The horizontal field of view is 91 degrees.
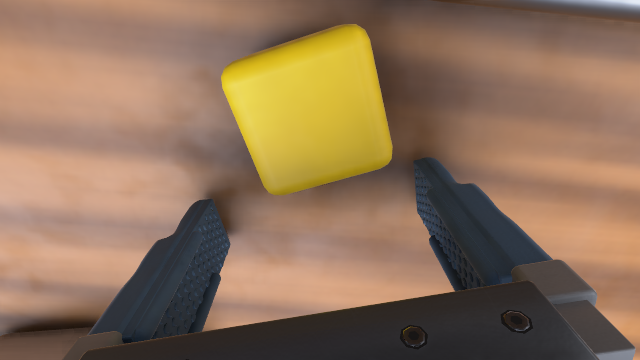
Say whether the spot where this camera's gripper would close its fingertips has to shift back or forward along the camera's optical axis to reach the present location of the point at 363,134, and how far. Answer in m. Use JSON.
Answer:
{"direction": "back", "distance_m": 0.056}

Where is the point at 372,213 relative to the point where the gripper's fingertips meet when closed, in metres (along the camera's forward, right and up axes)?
(0.010, 0.029, -0.005)

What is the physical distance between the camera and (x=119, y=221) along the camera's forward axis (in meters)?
0.163

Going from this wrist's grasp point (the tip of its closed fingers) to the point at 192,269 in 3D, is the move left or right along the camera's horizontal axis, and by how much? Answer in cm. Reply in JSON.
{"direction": "left", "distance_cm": 4.6}

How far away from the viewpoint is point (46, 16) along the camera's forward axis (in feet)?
0.403

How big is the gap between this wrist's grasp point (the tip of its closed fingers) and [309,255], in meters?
0.037

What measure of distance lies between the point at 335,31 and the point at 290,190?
50 mm

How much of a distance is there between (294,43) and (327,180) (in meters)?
0.043

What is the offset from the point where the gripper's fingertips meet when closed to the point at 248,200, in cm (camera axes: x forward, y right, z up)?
(0.6, -3.4, 0.2)

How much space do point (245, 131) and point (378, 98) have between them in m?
0.042

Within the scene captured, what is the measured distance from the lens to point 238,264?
0.176 m

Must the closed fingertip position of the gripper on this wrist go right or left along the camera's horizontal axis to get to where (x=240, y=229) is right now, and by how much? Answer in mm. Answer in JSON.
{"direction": "left", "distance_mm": 40}

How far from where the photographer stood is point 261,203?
160mm

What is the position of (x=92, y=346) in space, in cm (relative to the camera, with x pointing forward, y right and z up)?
(8.0, -5.7, -4.2)

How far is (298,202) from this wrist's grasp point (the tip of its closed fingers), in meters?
0.011

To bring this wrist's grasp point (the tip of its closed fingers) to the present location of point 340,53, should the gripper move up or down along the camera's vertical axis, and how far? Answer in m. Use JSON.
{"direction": "up", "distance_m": 0.047}

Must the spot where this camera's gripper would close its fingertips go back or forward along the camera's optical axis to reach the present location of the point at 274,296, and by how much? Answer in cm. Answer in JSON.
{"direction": "forward", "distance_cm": 3.4}

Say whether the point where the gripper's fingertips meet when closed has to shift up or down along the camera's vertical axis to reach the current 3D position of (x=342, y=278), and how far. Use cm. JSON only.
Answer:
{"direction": "down", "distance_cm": 4.5}

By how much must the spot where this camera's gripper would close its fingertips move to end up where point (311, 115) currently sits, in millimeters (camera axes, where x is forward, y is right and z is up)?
(-58, -1, 31)

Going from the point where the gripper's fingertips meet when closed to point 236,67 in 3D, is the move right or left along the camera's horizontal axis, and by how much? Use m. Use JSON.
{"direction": "left", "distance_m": 0.022}
